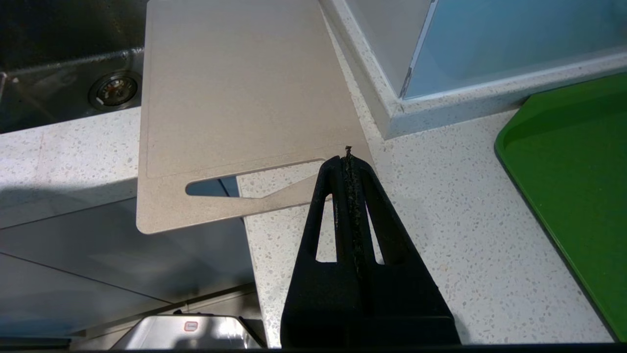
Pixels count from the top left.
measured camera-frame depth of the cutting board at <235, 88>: 14.9 inches
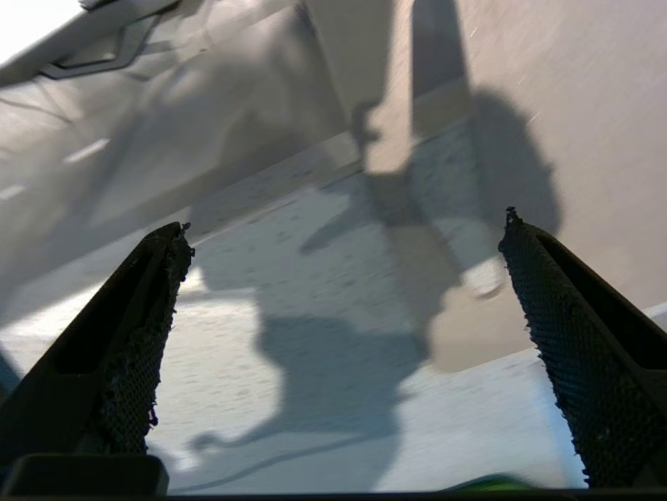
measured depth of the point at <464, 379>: 10.7 inches
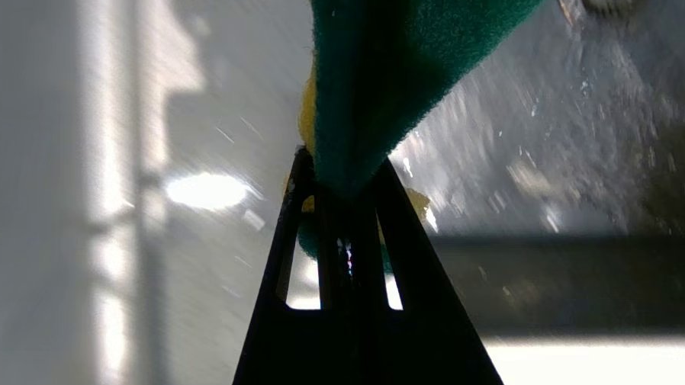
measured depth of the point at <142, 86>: 11.1 inches
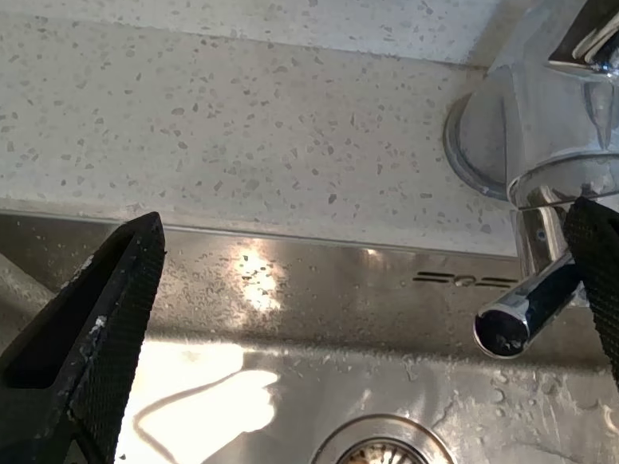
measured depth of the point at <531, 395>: 15.8 inches
